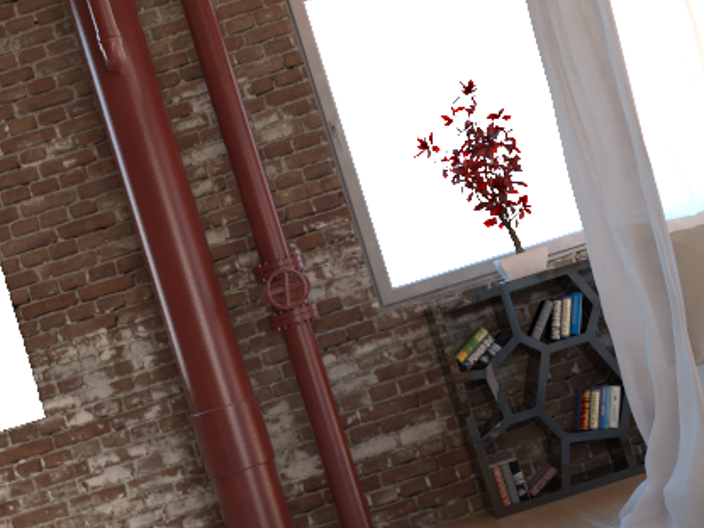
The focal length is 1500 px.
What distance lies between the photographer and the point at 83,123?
6.03 m

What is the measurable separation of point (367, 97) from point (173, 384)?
1.42 meters

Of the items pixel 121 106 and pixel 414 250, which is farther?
pixel 414 250

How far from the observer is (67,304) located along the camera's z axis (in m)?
5.98

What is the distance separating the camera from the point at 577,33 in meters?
4.43

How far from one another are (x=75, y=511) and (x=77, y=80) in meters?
1.74

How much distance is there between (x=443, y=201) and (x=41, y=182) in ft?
5.39

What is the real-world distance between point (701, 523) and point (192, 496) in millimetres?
2414

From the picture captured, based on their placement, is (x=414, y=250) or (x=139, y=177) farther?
(x=414, y=250)

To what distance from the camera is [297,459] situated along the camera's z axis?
19.7 feet

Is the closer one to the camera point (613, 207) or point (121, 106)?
point (613, 207)

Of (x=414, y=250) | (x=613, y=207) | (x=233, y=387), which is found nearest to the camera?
(x=613, y=207)

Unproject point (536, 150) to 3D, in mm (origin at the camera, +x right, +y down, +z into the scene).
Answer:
(756, -467, 6207)

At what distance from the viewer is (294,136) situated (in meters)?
6.07

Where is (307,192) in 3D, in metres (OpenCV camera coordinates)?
(-0.18, -0.29, 6.06)

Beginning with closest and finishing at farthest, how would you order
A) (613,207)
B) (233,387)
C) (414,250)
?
(613,207) < (233,387) < (414,250)

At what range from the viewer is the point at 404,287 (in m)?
6.13

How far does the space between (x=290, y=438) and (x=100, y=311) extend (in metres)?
0.92

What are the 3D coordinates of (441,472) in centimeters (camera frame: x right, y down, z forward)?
(36, 84, 602)

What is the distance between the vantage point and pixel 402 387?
6.03 meters

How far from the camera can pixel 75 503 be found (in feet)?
19.5

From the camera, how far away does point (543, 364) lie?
5.77 m

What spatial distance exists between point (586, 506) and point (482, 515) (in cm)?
63
